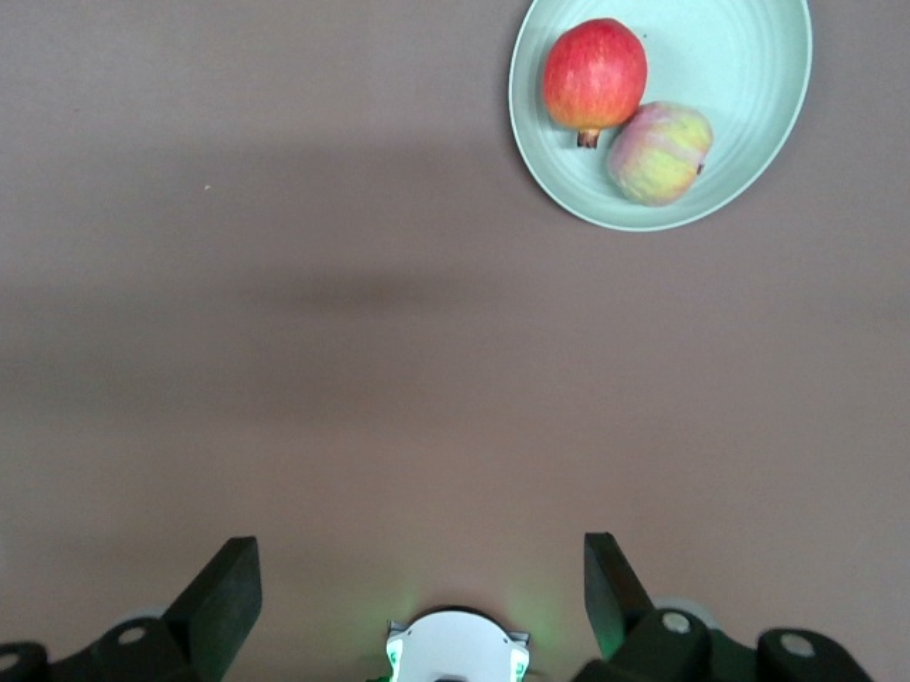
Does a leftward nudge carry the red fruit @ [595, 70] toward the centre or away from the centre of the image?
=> toward the centre
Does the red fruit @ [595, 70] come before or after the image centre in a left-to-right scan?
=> after
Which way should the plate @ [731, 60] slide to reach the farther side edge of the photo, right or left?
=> left
